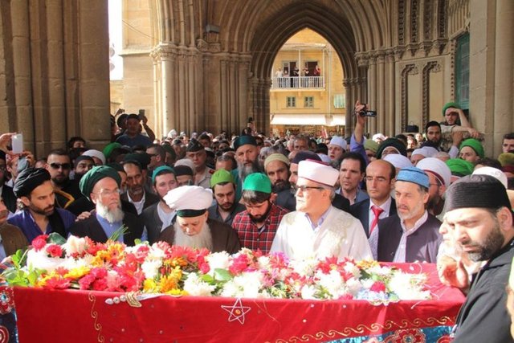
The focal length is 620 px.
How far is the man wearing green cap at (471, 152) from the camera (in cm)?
739.1
